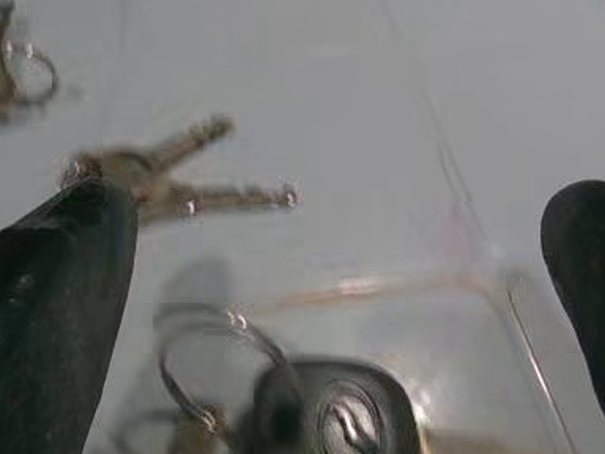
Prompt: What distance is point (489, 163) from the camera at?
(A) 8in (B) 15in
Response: A

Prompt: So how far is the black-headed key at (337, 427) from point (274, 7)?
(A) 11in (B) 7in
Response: B

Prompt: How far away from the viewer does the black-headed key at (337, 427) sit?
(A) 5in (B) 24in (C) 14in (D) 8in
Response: A

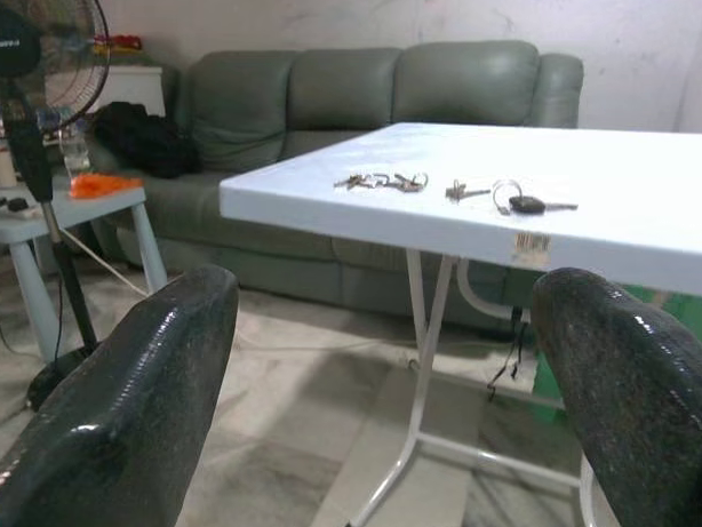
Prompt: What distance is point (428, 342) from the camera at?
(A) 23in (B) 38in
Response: B

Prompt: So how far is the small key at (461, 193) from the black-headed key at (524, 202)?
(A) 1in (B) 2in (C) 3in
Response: C

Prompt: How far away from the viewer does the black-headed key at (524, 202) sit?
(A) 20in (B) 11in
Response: A

